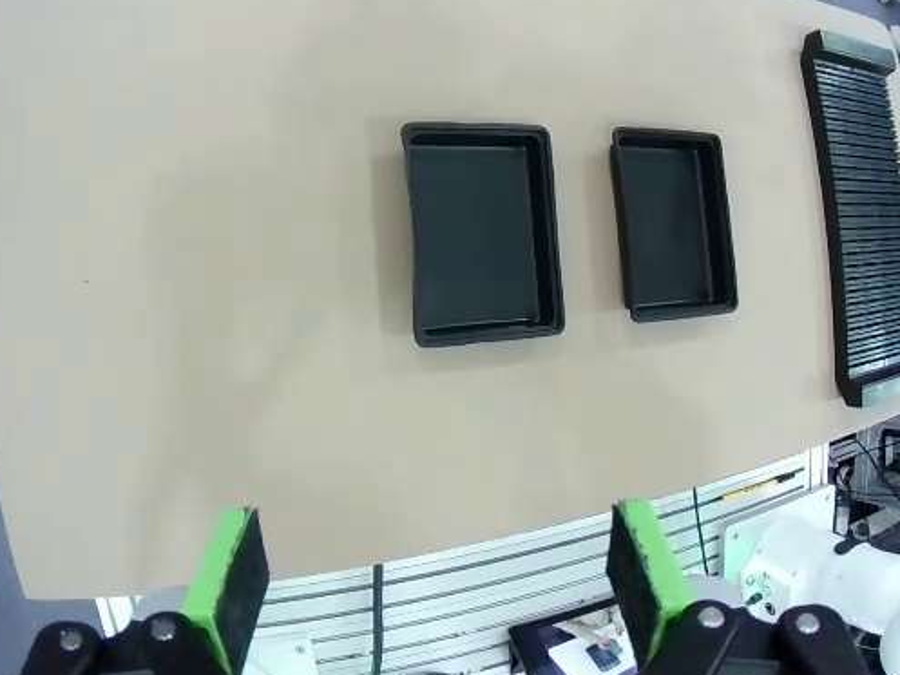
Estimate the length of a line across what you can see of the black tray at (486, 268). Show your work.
True size: about 12.7 cm
Edges: (413, 235), (554, 227)
Size in the image = sqrt((554 - 413)^2 + (235 - 227)^2) = 141 px
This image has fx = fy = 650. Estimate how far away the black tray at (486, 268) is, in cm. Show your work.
Depth = focal length * true size / size in the image = 650 * 12.7 / 141 = 58.5 cm
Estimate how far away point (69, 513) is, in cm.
48.2
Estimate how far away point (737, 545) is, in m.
0.84
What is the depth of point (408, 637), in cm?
71.7
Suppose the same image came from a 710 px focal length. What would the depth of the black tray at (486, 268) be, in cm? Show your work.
Depth = focal length * true size / size in the image = 710 * 12.7 / 141 = 64.0 cm
